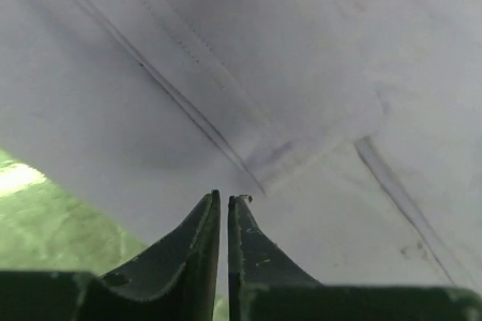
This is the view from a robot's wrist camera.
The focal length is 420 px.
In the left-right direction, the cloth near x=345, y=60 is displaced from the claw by 5.3 centimetres to the right.
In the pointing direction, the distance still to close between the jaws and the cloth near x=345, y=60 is 7.4 centimetres.
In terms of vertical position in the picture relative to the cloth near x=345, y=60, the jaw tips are further down.
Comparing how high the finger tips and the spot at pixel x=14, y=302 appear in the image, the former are higher.
